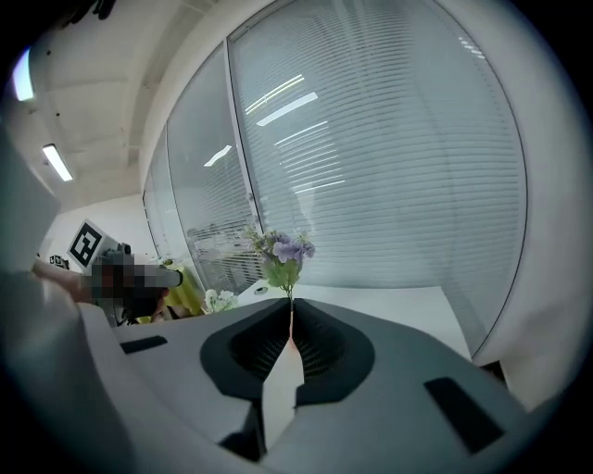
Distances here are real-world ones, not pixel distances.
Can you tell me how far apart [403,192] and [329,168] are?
245mm

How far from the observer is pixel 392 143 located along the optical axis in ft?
1.053

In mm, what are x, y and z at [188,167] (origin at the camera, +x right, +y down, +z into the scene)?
(-804, -502, 847)

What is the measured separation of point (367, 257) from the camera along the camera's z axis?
454 mm

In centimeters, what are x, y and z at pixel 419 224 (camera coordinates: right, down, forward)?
(37.9, -2.8, 34.5)

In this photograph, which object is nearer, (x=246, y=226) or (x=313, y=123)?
(x=313, y=123)

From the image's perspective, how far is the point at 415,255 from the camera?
1.212 ft

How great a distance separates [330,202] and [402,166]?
25.5 centimetres

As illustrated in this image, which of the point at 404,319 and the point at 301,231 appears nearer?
the point at 404,319

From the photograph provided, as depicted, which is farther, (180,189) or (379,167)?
(180,189)

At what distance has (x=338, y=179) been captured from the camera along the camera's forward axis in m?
0.432

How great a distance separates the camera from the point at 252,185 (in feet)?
1.961

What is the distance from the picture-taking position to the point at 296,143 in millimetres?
462

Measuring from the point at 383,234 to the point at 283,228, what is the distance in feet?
1.260

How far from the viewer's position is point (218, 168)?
0.686 metres

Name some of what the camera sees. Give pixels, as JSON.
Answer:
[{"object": "purple flowers", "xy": [283, 255]}]

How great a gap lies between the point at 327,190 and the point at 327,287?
0.376 meters

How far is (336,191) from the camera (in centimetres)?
44.7
